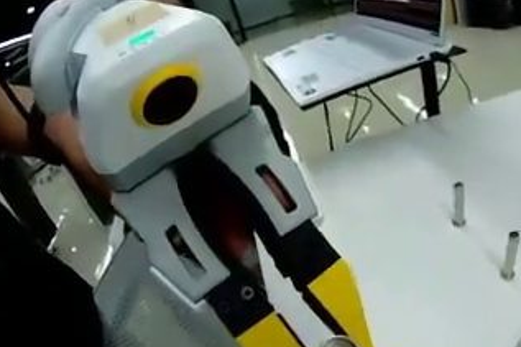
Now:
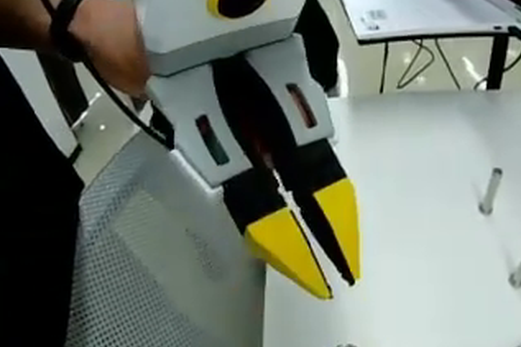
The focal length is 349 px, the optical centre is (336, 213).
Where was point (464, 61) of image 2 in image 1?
[400, 98]
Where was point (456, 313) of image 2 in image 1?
[461, 320]
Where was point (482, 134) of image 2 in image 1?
[435, 158]
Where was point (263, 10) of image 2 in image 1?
moved
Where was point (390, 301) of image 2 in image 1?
[399, 329]
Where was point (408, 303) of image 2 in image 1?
[415, 326]
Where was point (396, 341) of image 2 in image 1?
out of view
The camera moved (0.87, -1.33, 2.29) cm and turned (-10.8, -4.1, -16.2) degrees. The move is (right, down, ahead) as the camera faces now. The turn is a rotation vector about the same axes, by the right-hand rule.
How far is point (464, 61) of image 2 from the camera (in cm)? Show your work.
In image 1: (400, 98)
Lens distortion: too large to triangulate
Depth ≈ 235.2 cm
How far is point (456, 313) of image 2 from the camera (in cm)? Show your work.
In image 1: (461, 320)
Lens distortion: too large to triangulate
Depth ≈ 28.7 cm
